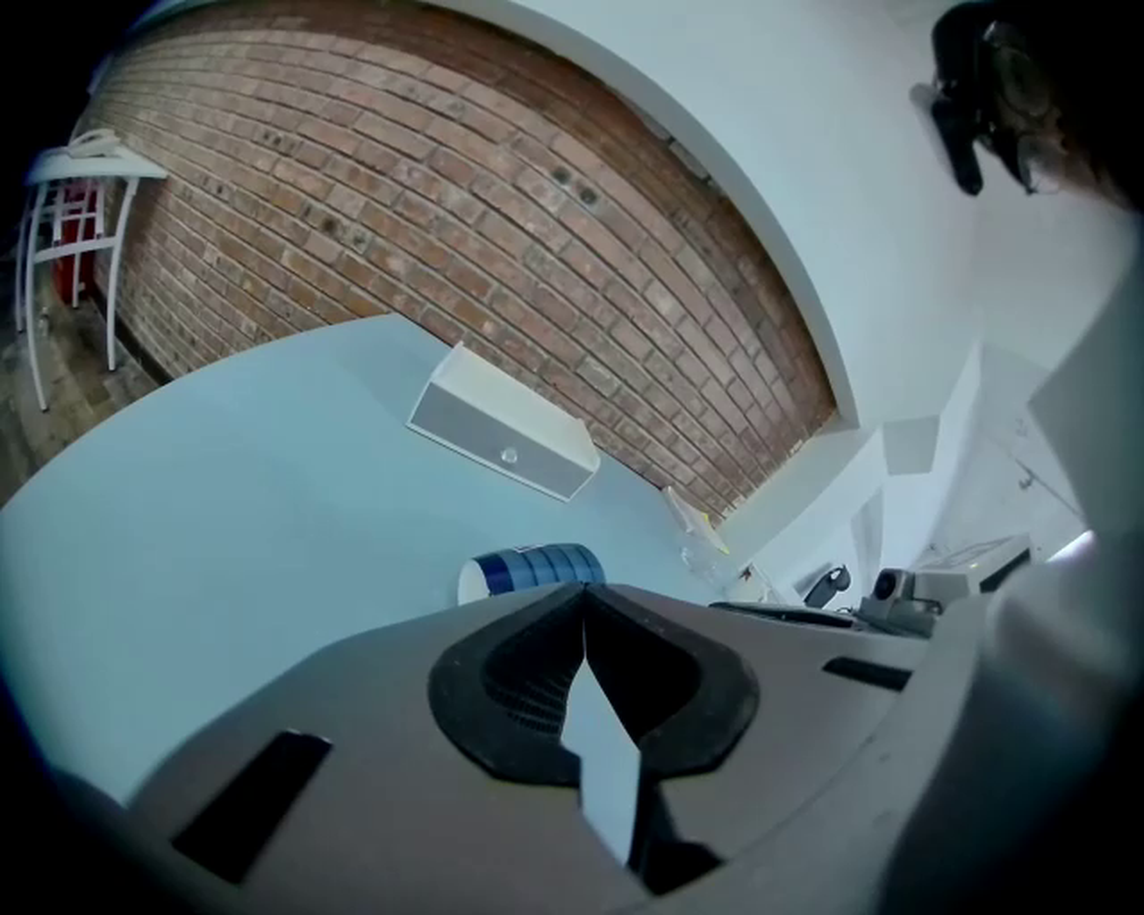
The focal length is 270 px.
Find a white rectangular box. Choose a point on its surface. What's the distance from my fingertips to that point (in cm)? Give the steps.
Where the fingertips would meet: at (593, 577), depth ≈ 11.0 cm
White rectangular box: at (471, 408), depth ≈ 28.3 cm
Ahead = object depth - fingertip depth = 28.3 - 11.0 = 17.3 cm
Right of the fingertips ≈ -12.2 cm
Down from the fingertips ≈ -10.3 cm
Straight-line distance = sqrt(ahead^2 + right^2 + down^2) = sqrt(17.3^2 + (-12.2)^2 + (-10.3)^2) = 23.5 cm
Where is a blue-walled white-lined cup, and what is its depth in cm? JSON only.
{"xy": [506, 570], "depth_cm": 15.9}
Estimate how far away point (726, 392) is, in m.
0.690
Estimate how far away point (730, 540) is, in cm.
90.0
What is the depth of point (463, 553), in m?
0.218
